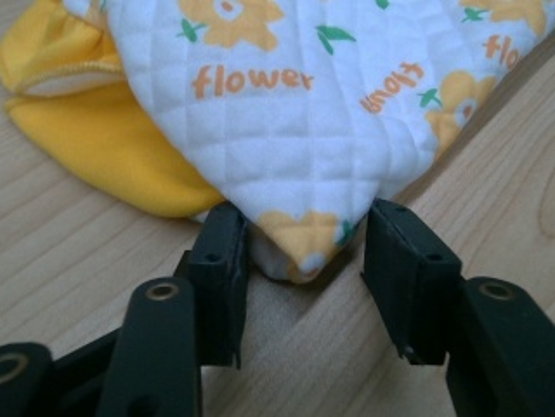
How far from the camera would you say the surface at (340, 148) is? approx. 9.9 cm
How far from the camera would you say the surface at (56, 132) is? approx. 12.2 cm
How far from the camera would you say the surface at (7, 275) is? approx. 10.8 cm
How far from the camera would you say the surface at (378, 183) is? approx. 9.0 cm
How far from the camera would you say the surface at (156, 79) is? approx. 10.1 cm
